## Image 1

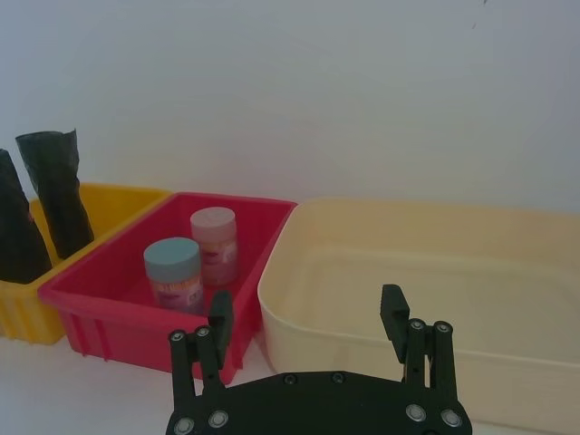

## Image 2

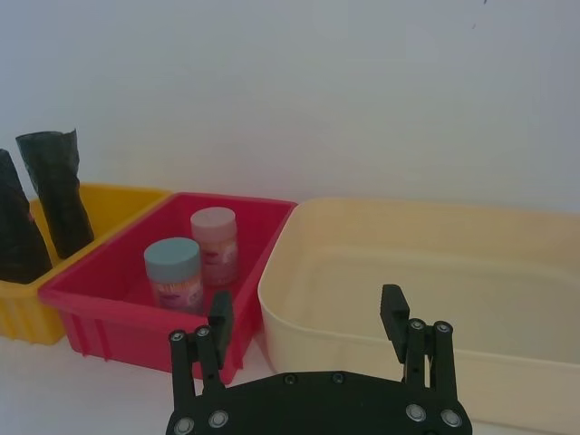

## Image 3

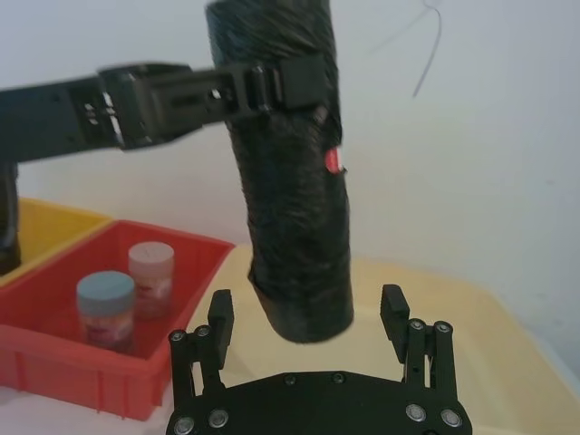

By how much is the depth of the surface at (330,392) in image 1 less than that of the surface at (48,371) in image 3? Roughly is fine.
7 in.
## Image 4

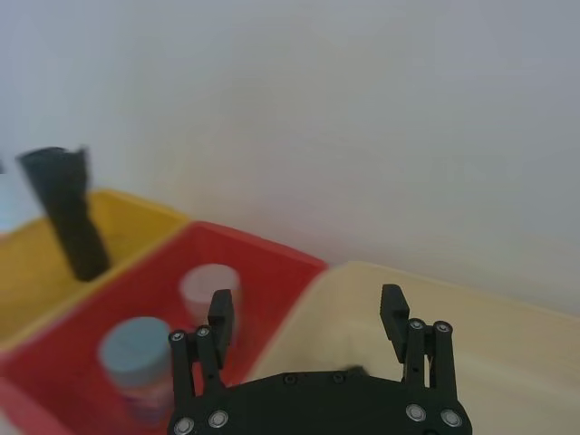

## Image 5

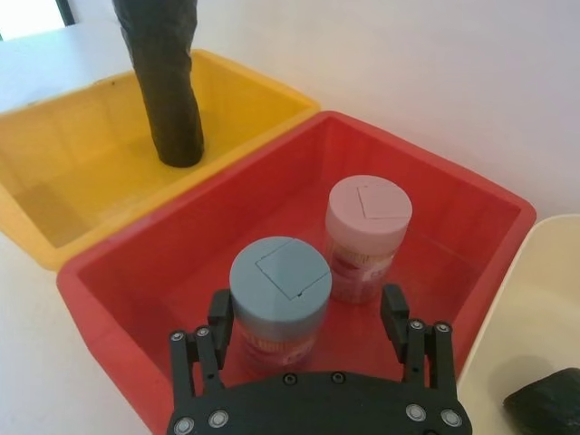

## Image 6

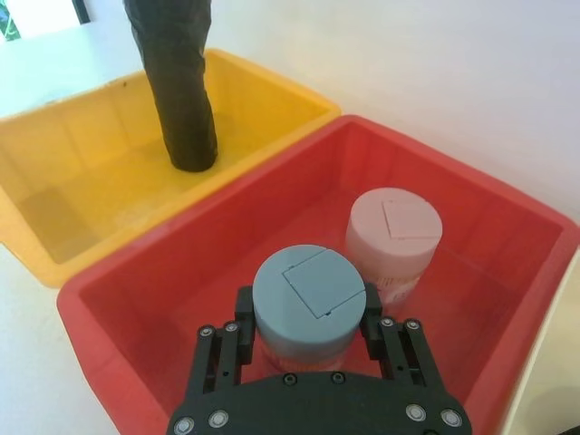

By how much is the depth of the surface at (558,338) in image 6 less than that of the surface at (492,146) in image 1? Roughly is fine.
8 in.
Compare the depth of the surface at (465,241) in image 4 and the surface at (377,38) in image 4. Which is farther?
The surface at (465,241) in image 4.
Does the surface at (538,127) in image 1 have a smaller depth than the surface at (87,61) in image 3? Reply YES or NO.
YES.
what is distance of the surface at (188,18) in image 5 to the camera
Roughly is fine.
About 10 in.
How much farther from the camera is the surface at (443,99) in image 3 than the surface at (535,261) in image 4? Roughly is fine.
5 in.
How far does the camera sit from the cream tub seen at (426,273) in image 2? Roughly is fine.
About 16 in.
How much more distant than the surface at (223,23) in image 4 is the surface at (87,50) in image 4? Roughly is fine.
About 4 in.
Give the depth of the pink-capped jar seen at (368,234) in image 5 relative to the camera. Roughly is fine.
About 8 in.
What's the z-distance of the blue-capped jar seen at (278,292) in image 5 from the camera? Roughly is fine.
About 7 in.
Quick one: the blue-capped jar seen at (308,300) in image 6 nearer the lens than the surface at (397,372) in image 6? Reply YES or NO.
NO.
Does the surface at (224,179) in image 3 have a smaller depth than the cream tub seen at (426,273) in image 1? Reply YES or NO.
NO.
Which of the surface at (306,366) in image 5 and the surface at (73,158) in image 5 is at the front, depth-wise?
The surface at (306,366) in image 5.
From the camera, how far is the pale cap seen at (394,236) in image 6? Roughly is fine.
About 7 in.
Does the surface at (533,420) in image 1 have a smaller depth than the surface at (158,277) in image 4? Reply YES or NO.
YES.
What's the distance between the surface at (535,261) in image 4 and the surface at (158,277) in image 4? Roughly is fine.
About 14 in.
